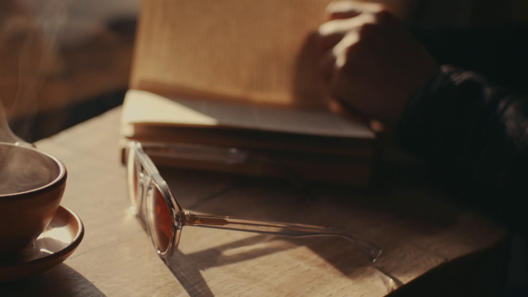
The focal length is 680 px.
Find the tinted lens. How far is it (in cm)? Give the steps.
Location: (160, 220)
Opposite edges: (157, 187), (164, 251)
Apparent span = √((164 − 157)² + (251 − 187)²) = 64 px
True span ≈ 4.1 cm
Depth = focal length × true span ÷ apparent span = 680 × 4.1 ÷ 64 = 43.6 cm
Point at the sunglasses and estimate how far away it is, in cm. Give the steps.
Location: (174, 217)
Opposite edges: (130, 193), (378, 255)
Apparent span = √((378 − 130)² + (255 − 193)²) = 256 px
True span ≈ 16.8 cm
Depth = focal length × true span ÷ apparent span = 680 × 16.8 ÷ 256 = 44.6 cm
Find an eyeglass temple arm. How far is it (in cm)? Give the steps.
Location: (278, 229)
Opposite edges: (184, 216), (380, 248)
Apparent span = √((380 − 184)² + (248 − 216)²) = 199 px
True span ≈ 12.8 cm
Depth = focal length × true span ÷ apparent span = 680 × 12.8 ÷ 199 = 43.7 cm
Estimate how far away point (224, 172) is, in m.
0.589
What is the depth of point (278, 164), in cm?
57.4
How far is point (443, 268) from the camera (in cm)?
46.1
